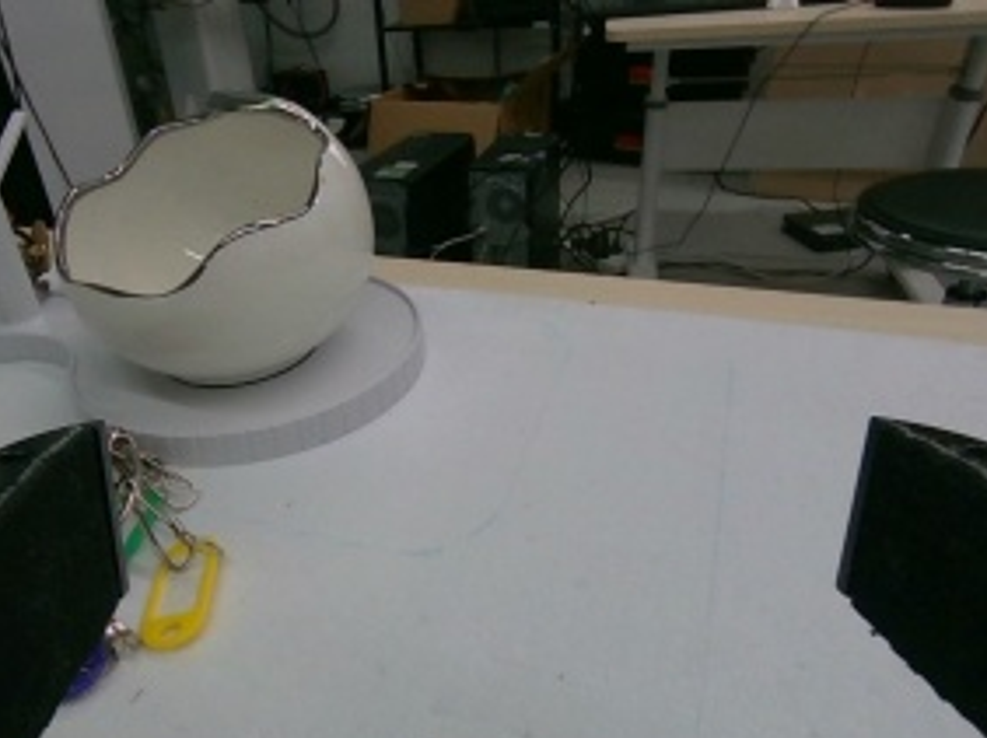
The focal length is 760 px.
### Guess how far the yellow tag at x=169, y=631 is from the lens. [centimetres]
23.3cm.

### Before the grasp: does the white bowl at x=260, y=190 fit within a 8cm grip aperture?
No.

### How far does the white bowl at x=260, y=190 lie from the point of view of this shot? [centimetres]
35.4cm.

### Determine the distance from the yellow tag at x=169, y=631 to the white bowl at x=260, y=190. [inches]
8.3in.

